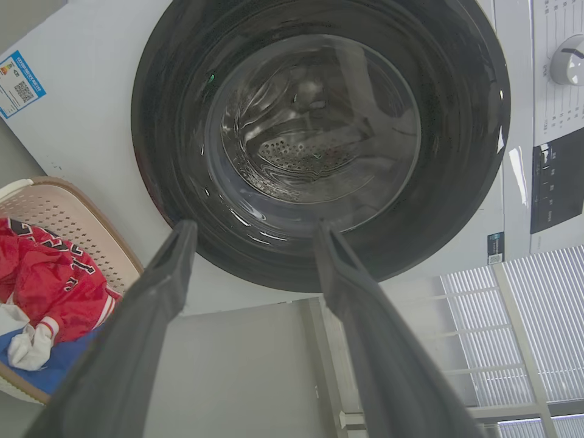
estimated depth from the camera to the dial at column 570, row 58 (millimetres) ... 358
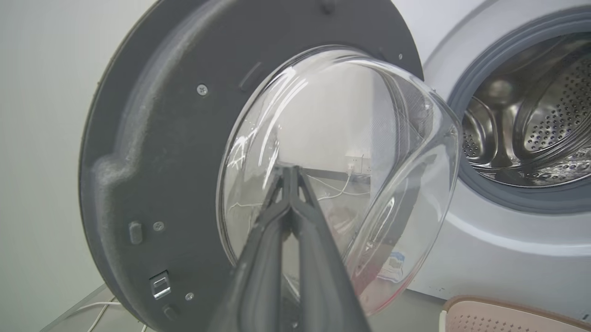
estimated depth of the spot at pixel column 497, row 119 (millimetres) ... 669
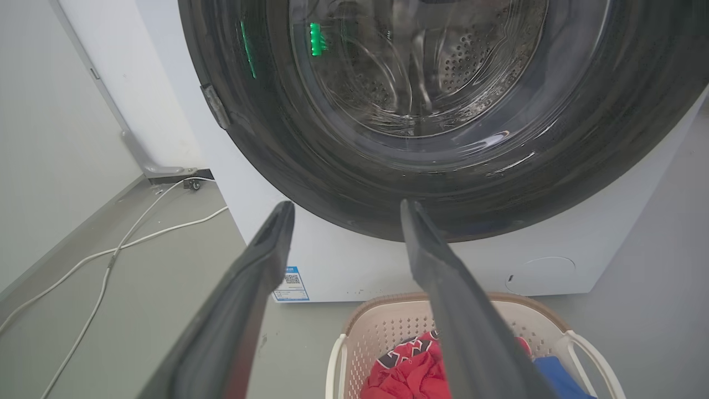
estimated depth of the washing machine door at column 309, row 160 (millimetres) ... 323
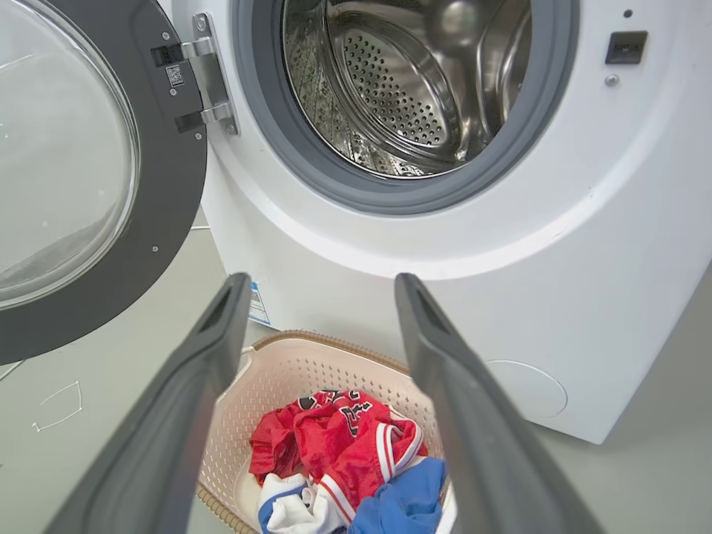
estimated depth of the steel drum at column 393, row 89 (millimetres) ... 736
